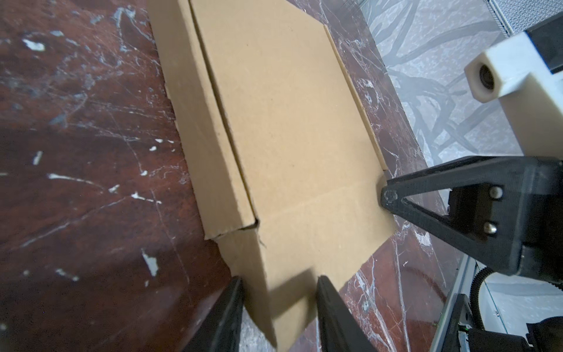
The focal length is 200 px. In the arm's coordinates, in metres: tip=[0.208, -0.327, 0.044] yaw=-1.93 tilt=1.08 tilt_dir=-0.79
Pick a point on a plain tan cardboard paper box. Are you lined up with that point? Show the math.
Plain tan cardboard paper box: at (284, 159)
Where the gripper would land if lowered straight down: (278, 289)
Offset right in the picture ≈ -0.008 m (measured parallel to the ground, though from here the point appears right of the landing spot)
Offset up in the picture ≈ 0.057 m
Picture right, in the arm's axes = (cos(yaw), sin(yaw)) = (cos(-1.93), sin(-1.93)) = (-0.352, -0.936)
Picture up, in the arm's axes = (-sin(yaw), cos(yaw)) = (0.936, -0.352)
Move = offset right × picture right + offset up × picture up = -0.008 × (-0.352, -0.936) + 0.057 × (0.936, -0.352) = (0.056, -0.013) m
Target = tip + move = (0.208, -0.327) + (0.056, -0.013) = (0.264, -0.340) m
Distance to move = √(0.056² + (-0.013)²) = 0.057 m
Lined up (within 0.02 m)? 0.057 ≥ 0.02, so no
